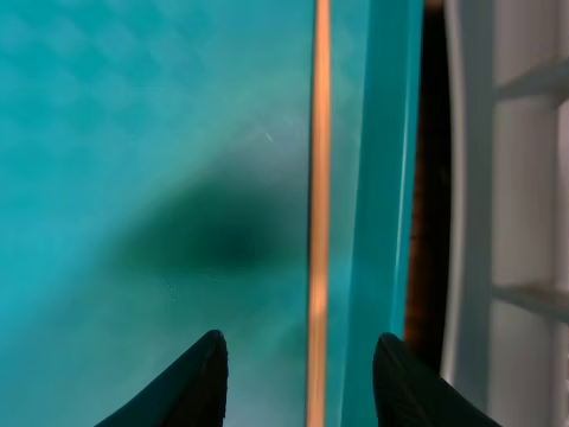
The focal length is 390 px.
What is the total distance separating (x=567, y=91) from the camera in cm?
8.9

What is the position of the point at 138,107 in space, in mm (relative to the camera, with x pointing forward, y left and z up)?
(145, 55, 40)

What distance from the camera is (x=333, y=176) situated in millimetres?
149

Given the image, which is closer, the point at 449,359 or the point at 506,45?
the point at 506,45

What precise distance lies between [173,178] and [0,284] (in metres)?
0.07

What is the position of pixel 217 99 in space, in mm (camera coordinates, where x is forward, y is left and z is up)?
(147, 25, 44)

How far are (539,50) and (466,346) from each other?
8.4 cm

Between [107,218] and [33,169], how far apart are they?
1.25 inches

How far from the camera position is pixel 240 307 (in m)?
0.15

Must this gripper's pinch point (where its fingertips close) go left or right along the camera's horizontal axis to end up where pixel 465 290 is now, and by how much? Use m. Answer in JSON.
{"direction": "right", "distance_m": 0.051}

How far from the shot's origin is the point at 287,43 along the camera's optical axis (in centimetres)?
14.9

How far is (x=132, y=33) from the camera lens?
0.476 feet

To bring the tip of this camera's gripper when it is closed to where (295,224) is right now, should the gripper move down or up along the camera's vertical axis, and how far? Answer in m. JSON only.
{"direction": "up", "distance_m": 0.030}

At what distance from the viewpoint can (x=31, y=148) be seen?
0.14m

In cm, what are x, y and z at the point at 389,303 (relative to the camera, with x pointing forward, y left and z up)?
(14.1, -3.9, -3.3)

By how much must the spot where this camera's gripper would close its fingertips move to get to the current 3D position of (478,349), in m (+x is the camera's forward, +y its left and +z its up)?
(0.014, -0.053, -0.005)

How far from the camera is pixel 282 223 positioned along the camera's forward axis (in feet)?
0.49

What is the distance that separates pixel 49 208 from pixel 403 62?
5.53 inches

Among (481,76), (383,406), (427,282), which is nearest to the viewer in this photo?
(383,406)

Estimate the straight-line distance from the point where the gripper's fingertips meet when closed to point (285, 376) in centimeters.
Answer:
6.2

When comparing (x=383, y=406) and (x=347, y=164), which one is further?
(x=347, y=164)

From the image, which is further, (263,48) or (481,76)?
(263,48)

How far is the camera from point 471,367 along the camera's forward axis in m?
0.11

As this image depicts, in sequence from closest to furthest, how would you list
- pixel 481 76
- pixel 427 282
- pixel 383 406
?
pixel 383 406, pixel 481 76, pixel 427 282

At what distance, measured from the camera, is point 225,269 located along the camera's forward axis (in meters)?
0.15

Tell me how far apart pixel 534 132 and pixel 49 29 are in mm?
164

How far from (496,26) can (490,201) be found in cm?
4.8
